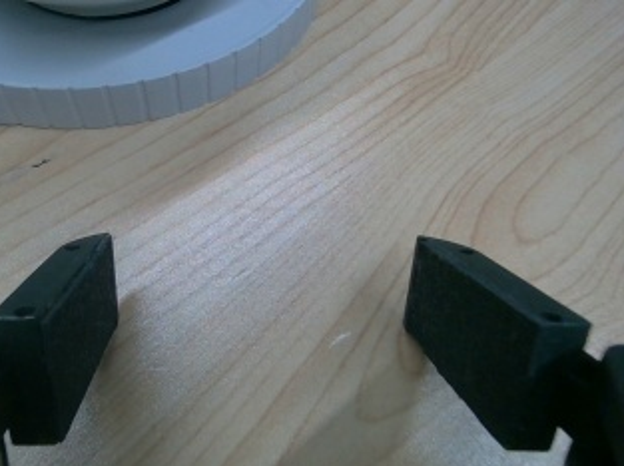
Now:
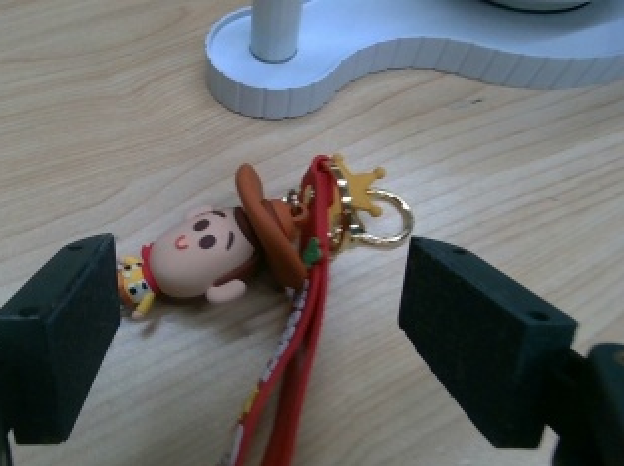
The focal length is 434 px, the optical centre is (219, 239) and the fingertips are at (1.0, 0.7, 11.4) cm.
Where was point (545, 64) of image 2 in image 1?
[111, 94]
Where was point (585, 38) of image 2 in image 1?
[163, 49]
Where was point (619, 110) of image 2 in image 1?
[234, 135]
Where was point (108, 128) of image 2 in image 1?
out of view
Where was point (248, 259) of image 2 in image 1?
out of view
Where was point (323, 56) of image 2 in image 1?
out of view
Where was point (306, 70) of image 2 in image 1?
out of view
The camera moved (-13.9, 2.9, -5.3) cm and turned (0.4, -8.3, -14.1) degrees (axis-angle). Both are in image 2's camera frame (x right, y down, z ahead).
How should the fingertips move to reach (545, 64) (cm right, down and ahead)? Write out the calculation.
Same point in image 1: (111, 94)
Lens distortion: small
Without the rotation = (111, 94) rotated by (-0.4, 8.3, 14.1) degrees = (212, 86)
Parallax in x = 212 - 545 = -333 px
Pixels from centre = 212 - 219 = -7 px
Depth = (focal length × move right - pixels from centre × move ahead) / parallax = (434 × (-13.9) - (-7) × (-5.3)) / (-333) = (-6032.6 - 37.1) / (-333) = -6069.7 / (-333) = 18.2 cm
Right of the camera = (x - centre x) × depth / focal length = (545 - 219) × 18.2 / 434 = 13.7 cm
Down from the camera = (y - centre y) × depth / focal length = (64 - 239) × 18.2 / 434 = -7.3 cm
From the fingertips = (right, down, depth) - fingertips = (13.7, -7.3, 18.2) - (1.0, 0.7, 11.4) = (12.7, -8.0, 6.8) cm
Between the fingers? no
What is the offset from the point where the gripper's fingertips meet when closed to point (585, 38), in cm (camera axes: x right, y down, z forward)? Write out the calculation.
Same point in image 1: (163, 49)
Lens distortion: small
Without the rotation = (163, 49) rotated by (-0.4, 8.3, 14.1) degrees = (273, 52)
Parallax in x = 273 - 585 = -312 px
Pixels from centre = 273 - 219 = 54 px
Depth = (focal length × move right - pixels from centre × move ahead) / parallax = (434 × (-13.9) - 54 × (-5.3)) / (-312) = (-6032.6 - (-286.2)) / (-312) = -5746.4 / (-312) = 18.4 cm
Right of the camera = (x - centre x) × depth / focal length = (585 - 219) × 18.4 / 434 = 15.5 cm
Down from the camera = (y - centre y) × depth / focal length = (38 - 239) × 18.4 / 434 = -8.5 cm
From the fingertips = (right, down, depth) - fingertips = (15.5, -8.5, 18.4) - (1.0, 0.7, 11.4) = (14.5, -9.2, 7.0) cm
Between the fingers? no
